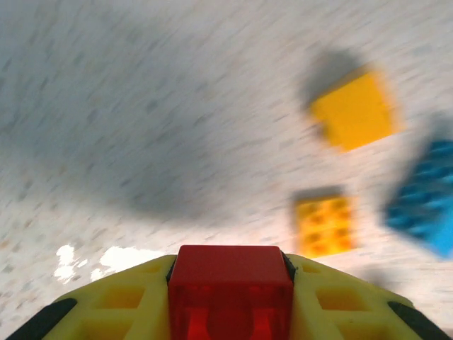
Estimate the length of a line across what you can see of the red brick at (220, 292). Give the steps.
Physical span ≈ 3.1 cm
Opposite edges: (168, 292), (293, 292)
Span in the image = 293 - 168 = 125 px
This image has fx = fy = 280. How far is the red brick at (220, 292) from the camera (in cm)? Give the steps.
Depth = focal length * physical span / span in the image = 280 * 3.1 / 125 = 6.9 cm
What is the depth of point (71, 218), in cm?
13.4
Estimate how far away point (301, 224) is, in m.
0.147
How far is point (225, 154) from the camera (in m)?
0.144
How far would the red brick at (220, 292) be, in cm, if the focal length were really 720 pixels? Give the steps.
Depth = focal length * physical span / span in the image = 720 * 3.1 / 125 = 17.9 cm
